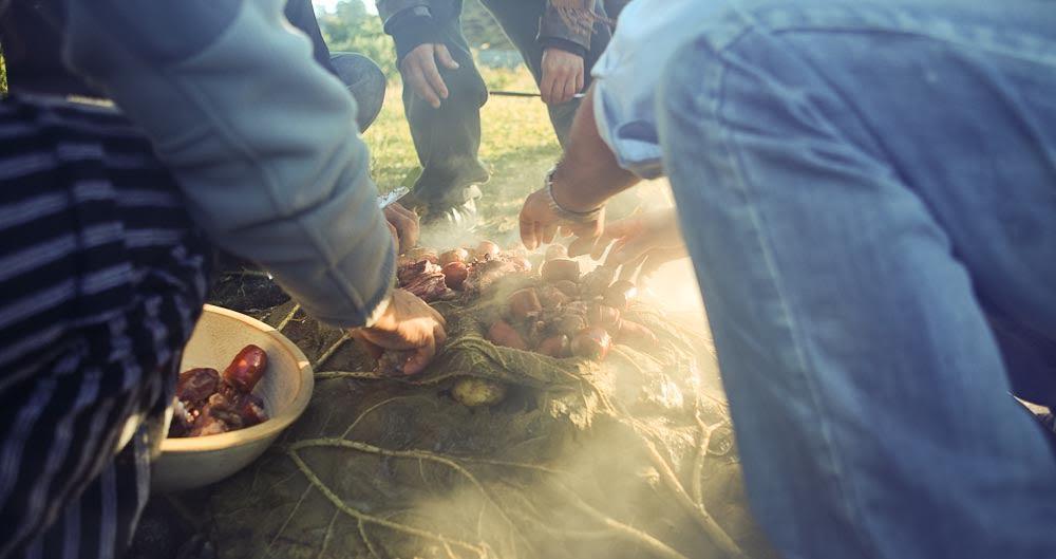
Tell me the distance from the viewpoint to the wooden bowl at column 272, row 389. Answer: Depth: 38.1 inches.
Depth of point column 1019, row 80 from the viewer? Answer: The depth is 20.4 inches.
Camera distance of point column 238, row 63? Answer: It's roughly 21.8 inches from the lens.
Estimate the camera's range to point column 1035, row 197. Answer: About 20.7 inches from the camera.
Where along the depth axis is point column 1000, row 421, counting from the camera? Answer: Maybe 20.7 inches.
